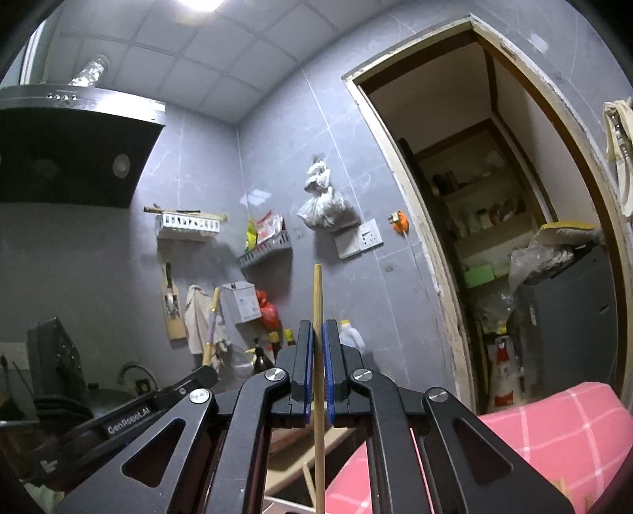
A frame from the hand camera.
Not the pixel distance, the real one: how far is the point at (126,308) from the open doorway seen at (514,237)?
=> 2355 mm.
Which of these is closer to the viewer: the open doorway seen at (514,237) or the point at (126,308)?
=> The point at (126,308).
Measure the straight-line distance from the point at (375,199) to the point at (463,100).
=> 1477 mm.
